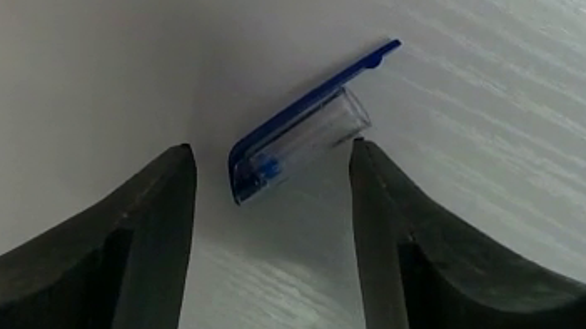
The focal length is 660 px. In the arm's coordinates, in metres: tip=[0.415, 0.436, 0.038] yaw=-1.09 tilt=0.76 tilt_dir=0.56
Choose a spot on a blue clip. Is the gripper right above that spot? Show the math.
Blue clip: at (246, 182)
Spot straight below the gripper: (273, 153)
Offset right in the picture ≈ -0.007 m
Offset up in the picture ≈ -0.007 m
Picture right, in the arm's axes = (cos(yaw), sin(yaw)) = (cos(-1.09), sin(-1.09)) = (0.462, -0.887)
Picture up, in the arm's axes = (-sin(yaw), cos(yaw)) = (0.887, 0.462)
Move = offset right · picture right + offset up · picture up = -0.007 · (0.462, -0.887) + (-0.007) · (0.887, 0.462) = (-0.009, 0.003) m
Target = tip + move = (0.415, 0.436) + (-0.009, 0.003) = (0.406, 0.439) m
Length of the move = √((-0.009)² + 0.003²) = 0.009 m
Lined up (within 0.02 m)? 0.009 < 0.02, so yes
